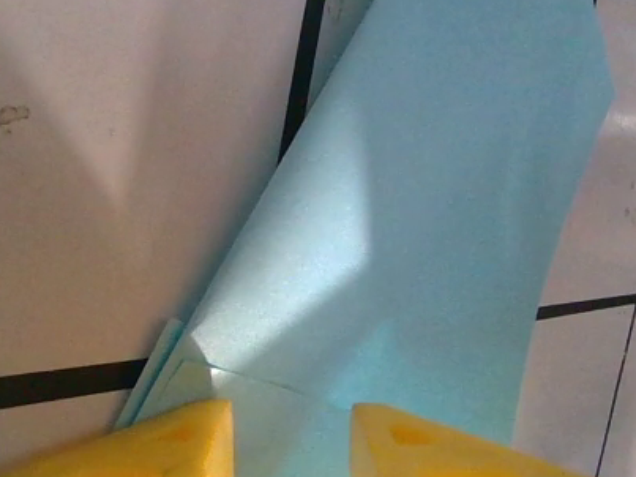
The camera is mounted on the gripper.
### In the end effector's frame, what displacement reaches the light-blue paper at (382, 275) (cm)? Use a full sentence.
For the tool tip to get to the light-blue paper at (382, 275), move it 2 centimetres to the right, 1 centimetre up and 3 centimetres forward.

